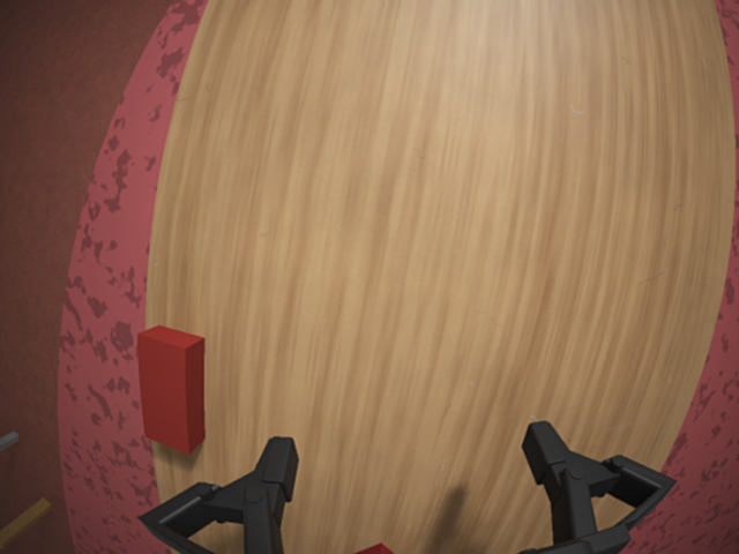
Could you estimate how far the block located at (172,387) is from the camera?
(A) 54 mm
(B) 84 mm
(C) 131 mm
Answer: (C)
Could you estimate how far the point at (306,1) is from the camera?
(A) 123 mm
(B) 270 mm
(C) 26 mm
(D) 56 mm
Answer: (A)
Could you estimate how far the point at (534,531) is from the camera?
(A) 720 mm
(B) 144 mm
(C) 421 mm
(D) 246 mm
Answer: (B)
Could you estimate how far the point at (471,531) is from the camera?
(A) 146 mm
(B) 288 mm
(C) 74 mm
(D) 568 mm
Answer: (A)
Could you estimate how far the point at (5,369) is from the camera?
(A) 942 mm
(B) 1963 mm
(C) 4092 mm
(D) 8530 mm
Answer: (A)
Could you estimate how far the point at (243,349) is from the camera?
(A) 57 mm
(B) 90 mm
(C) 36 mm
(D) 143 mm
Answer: (D)
